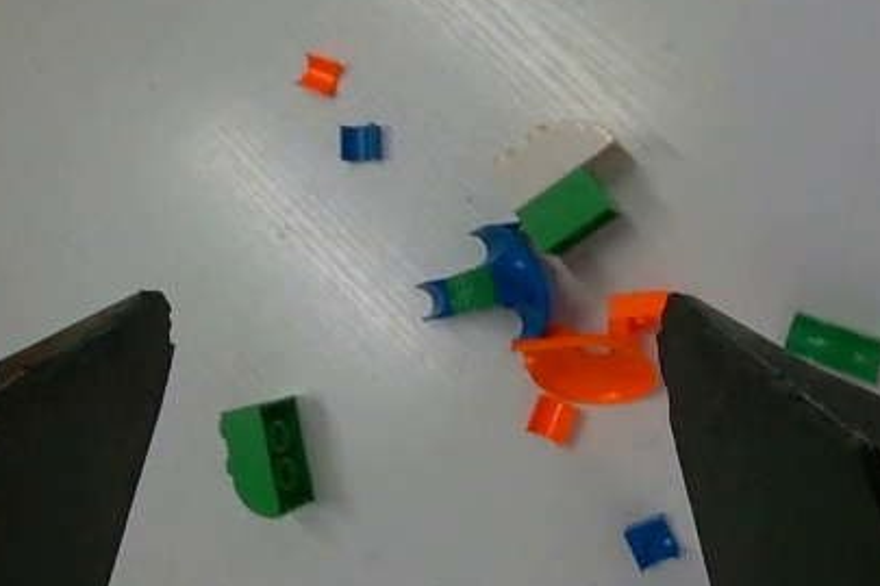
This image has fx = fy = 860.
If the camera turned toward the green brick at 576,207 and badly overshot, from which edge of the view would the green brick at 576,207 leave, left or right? left
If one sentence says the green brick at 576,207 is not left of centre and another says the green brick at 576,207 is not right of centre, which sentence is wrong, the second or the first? the second
